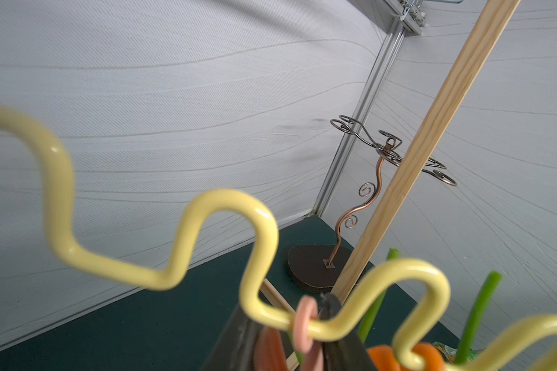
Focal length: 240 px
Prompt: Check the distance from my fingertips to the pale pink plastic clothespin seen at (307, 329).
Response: 2.9 centimetres

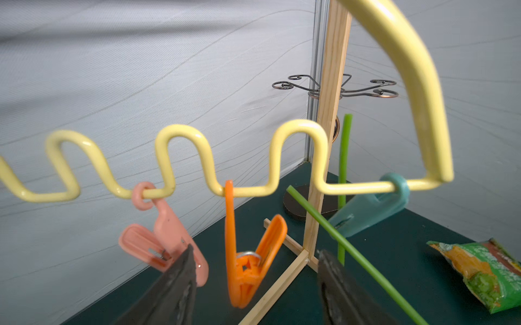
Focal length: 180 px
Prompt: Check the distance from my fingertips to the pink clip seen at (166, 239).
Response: 4.8 centimetres

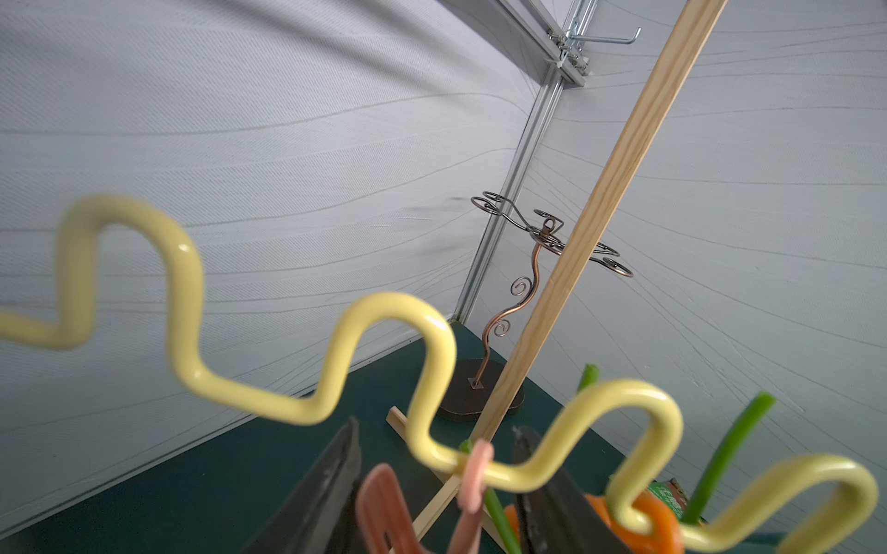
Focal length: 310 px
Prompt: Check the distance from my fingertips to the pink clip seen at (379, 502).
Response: 2.3 centimetres

